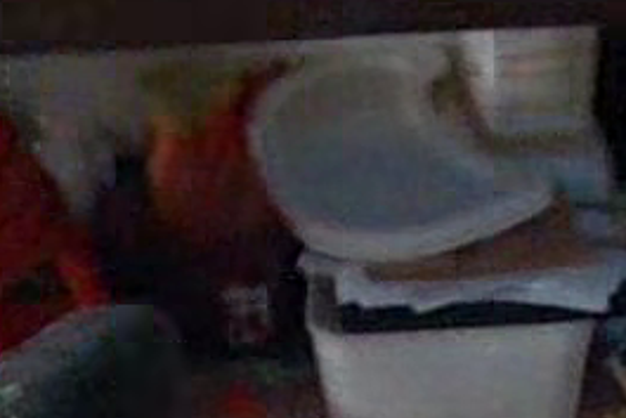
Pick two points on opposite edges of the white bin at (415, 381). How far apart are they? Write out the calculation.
Physical size ~ 29.1 cm
Edges: (318, 370), (577, 400)
Apparent size = sqrt((577 - 318)**2 + (400 - 370)**2) = 261 px
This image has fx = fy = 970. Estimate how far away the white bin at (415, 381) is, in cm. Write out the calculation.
Depth = focal length * physical size / apparent size = 970 * 29.1 / 261 = 108.1 cm
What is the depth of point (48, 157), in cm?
115.3
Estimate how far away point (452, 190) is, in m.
1.086
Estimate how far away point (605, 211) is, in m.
1.105
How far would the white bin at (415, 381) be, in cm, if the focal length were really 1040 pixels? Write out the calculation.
Depth = focal length * physical size / apparent size = 1040 * 29.1 / 261 = 116.0 cm
